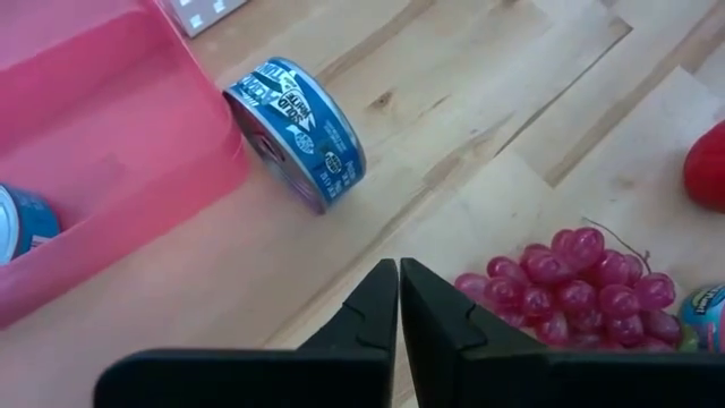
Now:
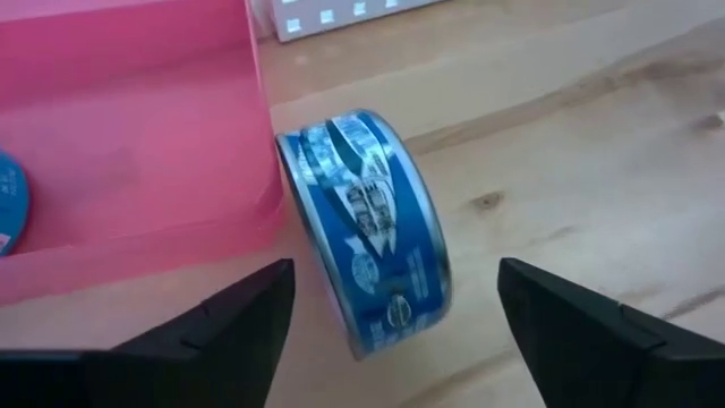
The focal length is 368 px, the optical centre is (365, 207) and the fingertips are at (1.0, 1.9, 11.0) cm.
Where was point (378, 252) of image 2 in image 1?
[306, 128]
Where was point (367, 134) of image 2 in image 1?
[278, 69]
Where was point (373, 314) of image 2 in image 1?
[318, 167]
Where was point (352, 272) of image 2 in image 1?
[297, 144]
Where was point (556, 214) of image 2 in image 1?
[431, 92]
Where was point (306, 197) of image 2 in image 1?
[255, 112]
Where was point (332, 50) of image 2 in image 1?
[232, 31]
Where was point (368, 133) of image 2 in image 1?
[278, 68]
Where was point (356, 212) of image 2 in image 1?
[286, 111]
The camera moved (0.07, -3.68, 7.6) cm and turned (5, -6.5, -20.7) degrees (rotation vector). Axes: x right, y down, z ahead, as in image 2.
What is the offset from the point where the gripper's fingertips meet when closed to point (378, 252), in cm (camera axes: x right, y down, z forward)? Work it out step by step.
Same point in image 1: (306, 128)
Lens distortion: small
With the camera's turn undone = (306, 128) rotated by (-5, 6.5, 20.7) degrees = (373, 153)
Disparity in y = 153 − 252 = -99 px
Pixels from centre = 153 − 207 = -54 px
Depth = (focal length × move down − pixels from centre × move ahead) ÷ disparity = (368 × (-3.68) − (-54) × 7.6) ÷ (-99) = (-1354.24 − (-410.4)) ÷ (-99) = -943.84 ÷ (-99) = 9.5 cm
Right of the camera = (x − centre x) × depth ÷ focal length = (378 − 365) × 9.5 ÷ 368 = 0.3 cm
Down from the camera = (y − centre y) × depth ÷ focal length = (252 − 207) × 9.5 ÷ 368 = 1.2 cm
From the fingertips = (right, down, depth) − fingertips = (0.3, 1.2, 9.5) − (1.0, 1.9, 11.0) = (-0.7, -0.7, -1.5) cm
Between the fingers? maybe
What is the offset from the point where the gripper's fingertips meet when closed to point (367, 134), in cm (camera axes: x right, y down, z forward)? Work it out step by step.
Same point in image 1: (278, 69)
Lens distortion: small
With the camera's turn undone = (278, 69) rotated by (-5, 6.5, 20.7) degrees = (368, 92)
Disparity in y = 92 − 134 = -42 px
Pixels from centre = 92 − 207 = -115 px
Depth = (focal length × move down − pixels from centre × move ahead) ÷ disparity = (368 × (-3.68) − (-115) × 7.6) ÷ (-42) = (-1354.24 − (-874)) ÷ (-42) = -480.24 ÷ (-42) = 11.4 cm
Right of the camera = (x − centre x) × depth ÷ focal length = (367 − 365) × 11.4 ÷ 368 = 0.1 cm
Down from the camera = (y − centre y) × depth ÷ focal length = (134 − 207) × 11.4 ÷ 368 = -2.3 cm
From the fingertips = (right, down, depth) − fingertips = (0.1, -2.3, 11.4) − (1.0, 1.9, 11.0) = (-0.9, -4.2, 0.4) cm
Between the fingers? no
